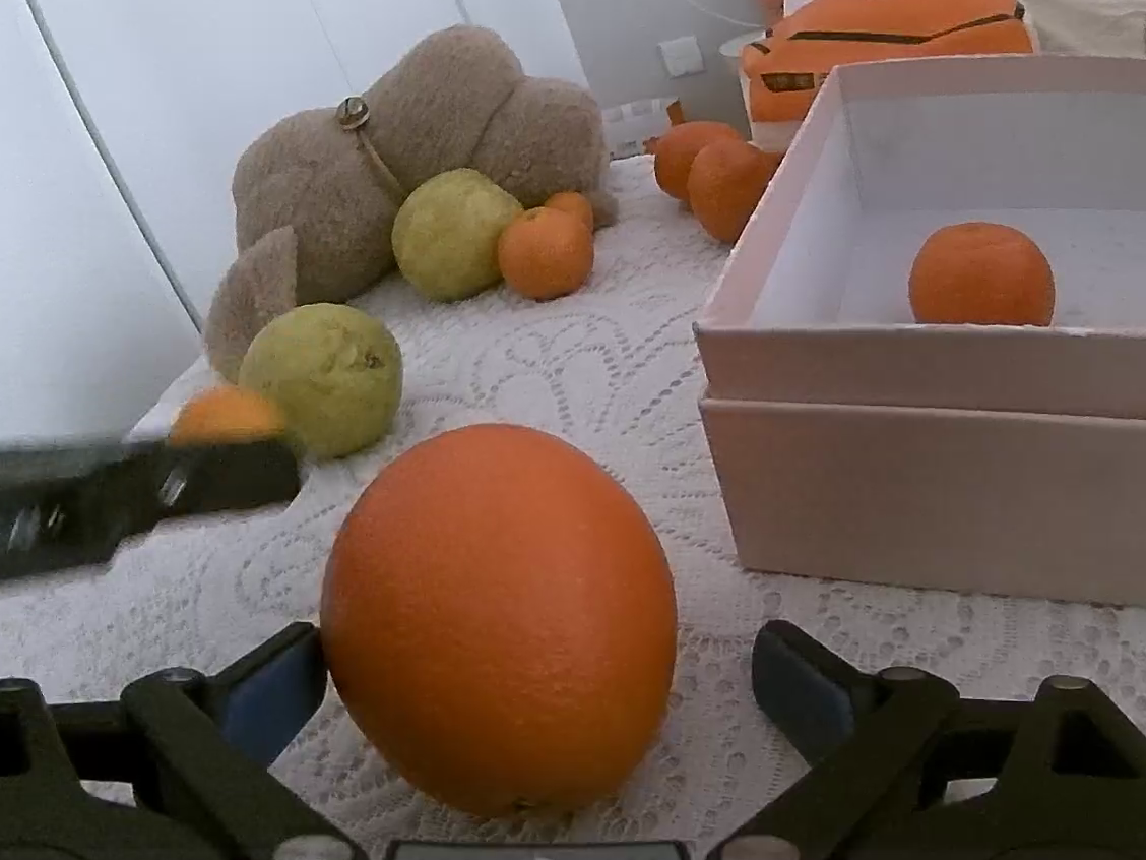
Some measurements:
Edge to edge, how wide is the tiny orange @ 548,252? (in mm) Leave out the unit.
41
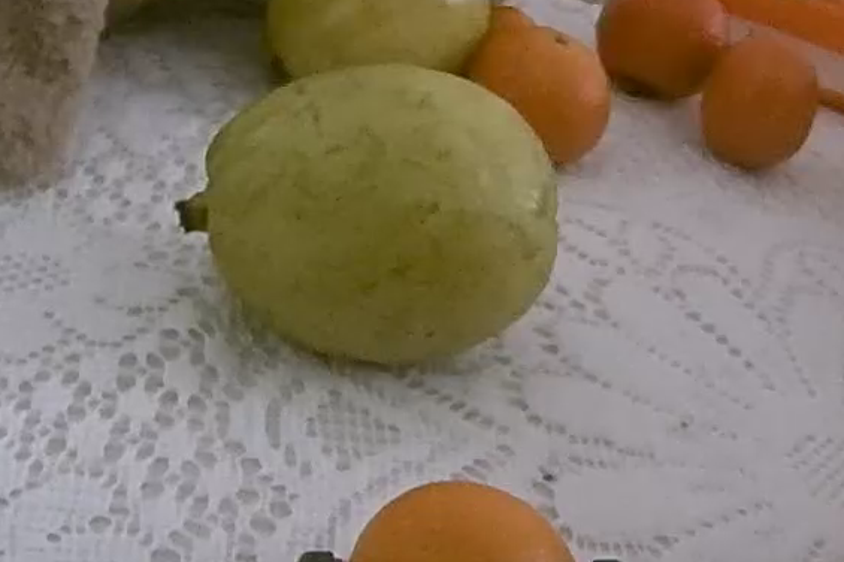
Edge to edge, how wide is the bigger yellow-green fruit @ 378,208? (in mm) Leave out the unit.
62
